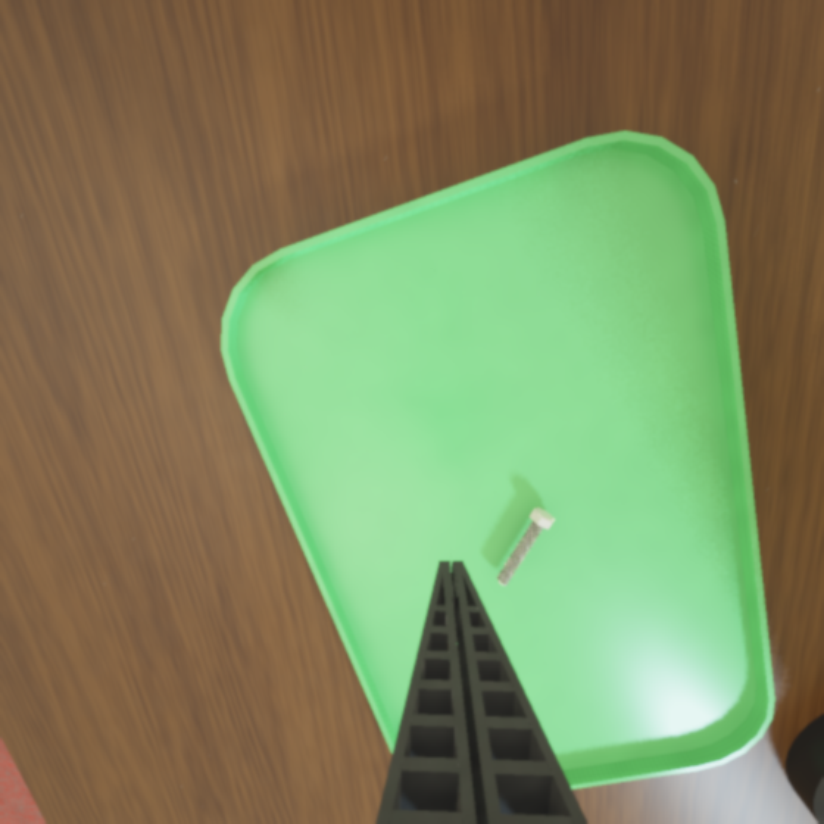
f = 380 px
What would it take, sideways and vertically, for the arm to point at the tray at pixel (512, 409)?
2.9 cm to the right, 4.9 cm up.

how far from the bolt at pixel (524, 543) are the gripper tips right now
About 5.9 cm.

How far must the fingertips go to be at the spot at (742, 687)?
About 19.3 cm.

